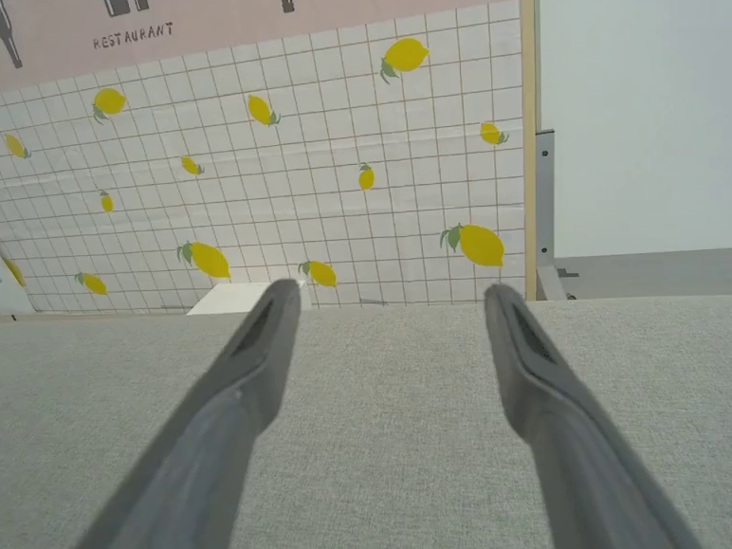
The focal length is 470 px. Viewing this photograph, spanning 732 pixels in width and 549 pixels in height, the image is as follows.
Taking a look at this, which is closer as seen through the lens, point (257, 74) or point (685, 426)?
point (685, 426)

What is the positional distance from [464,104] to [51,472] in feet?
2.401

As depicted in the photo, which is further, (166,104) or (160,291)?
(160,291)

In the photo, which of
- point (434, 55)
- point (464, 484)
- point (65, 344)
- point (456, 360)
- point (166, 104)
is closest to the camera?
point (464, 484)

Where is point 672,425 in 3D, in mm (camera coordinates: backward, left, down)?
(-256, -170, 84)

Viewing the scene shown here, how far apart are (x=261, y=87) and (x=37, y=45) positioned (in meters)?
0.474

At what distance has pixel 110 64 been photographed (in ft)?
2.884

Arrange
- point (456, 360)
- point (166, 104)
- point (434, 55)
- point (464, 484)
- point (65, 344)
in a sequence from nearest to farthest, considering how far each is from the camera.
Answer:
point (464, 484)
point (456, 360)
point (65, 344)
point (434, 55)
point (166, 104)

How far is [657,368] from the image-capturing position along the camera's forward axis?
30.2 cm

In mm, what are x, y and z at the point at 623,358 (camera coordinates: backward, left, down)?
(-315, -175, 58)

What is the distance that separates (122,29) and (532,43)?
2.408 ft

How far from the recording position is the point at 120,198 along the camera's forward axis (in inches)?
40.25

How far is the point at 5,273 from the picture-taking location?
121.2cm

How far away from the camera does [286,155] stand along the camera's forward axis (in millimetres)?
892

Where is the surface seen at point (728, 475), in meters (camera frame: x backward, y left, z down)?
(-0.223, -0.177, 0.098)

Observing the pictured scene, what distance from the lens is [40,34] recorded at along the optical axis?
2.880 feet

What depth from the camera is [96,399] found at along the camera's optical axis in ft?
1.180

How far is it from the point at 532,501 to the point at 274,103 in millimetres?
794

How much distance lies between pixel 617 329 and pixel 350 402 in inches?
8.19

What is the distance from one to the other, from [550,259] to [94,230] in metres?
1.049

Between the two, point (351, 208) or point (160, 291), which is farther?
point (160, 291)

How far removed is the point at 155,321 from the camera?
0.469 m

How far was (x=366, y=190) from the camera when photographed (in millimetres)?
891
